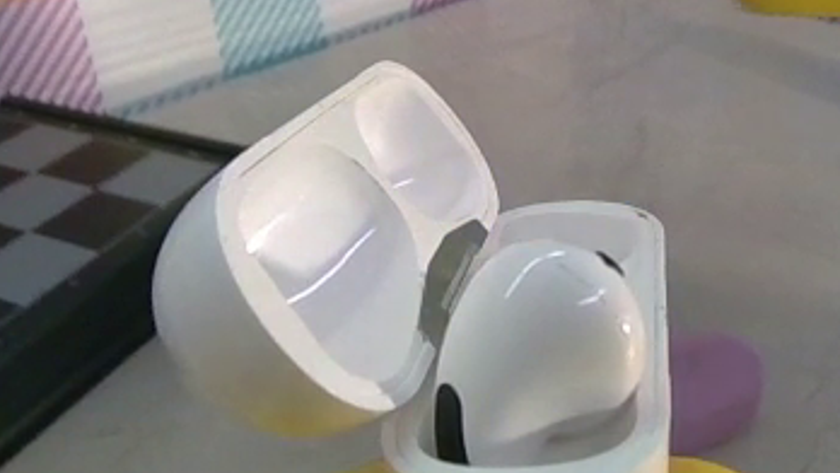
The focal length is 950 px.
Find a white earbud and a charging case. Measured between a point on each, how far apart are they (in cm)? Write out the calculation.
White earbud: at (539, 360), depth ≈ 6.6 cm
Charging case: at (315, 269), depth ≈ 7.1 cm
Offset in the image plane ≈ 1.8 cm
Depth offset = 7.1 - 6.6 = 0.5 cm
Distance = sqrt(offset in the image plane^2 + depth offset^2) = sqrt(1.8^2 + 0.5^2) = 1.9 cm
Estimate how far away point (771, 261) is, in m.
0.463
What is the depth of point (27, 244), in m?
0.404
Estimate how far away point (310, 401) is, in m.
0.062
